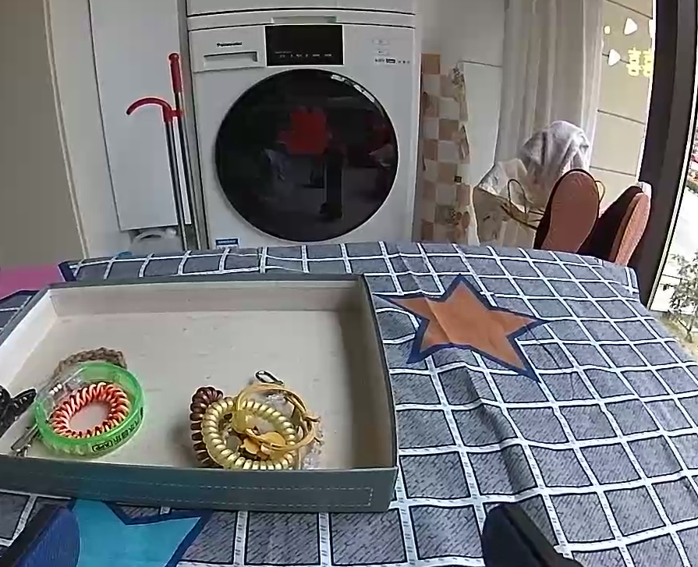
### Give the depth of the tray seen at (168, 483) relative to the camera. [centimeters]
21.1 cm

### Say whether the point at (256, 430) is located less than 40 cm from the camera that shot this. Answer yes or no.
yes

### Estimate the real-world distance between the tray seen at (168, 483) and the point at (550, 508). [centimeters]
20.7 cm

